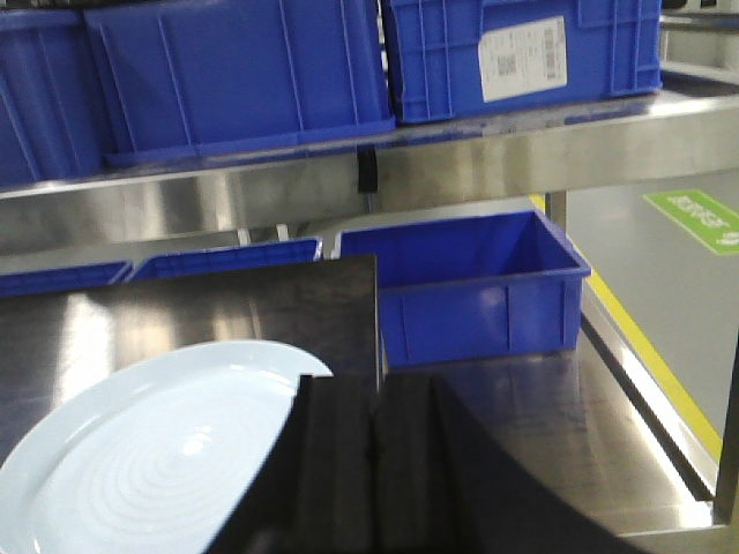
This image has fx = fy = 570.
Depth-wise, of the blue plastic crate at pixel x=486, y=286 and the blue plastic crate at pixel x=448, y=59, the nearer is the blue plastic crate at pixel x=448, y=59.
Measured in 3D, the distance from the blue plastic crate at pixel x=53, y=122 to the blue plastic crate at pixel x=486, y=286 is 742 mm.
